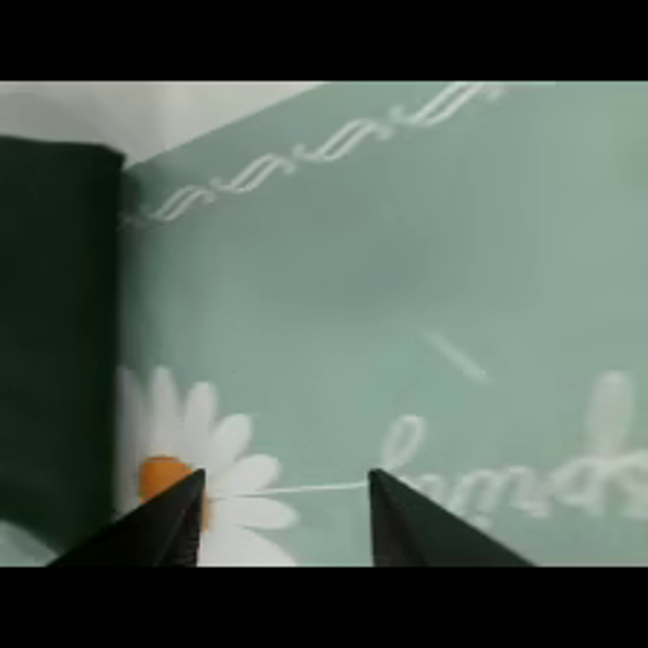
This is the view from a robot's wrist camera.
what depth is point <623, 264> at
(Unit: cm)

Around 19.2cm.

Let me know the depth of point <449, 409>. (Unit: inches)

It's roughly 9.0in from the lens.

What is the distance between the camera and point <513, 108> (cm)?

19.6cm.

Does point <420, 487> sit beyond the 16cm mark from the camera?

Yes.

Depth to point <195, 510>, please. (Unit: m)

0.176m.

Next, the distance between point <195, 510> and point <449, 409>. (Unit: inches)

I'd say 3.9in.

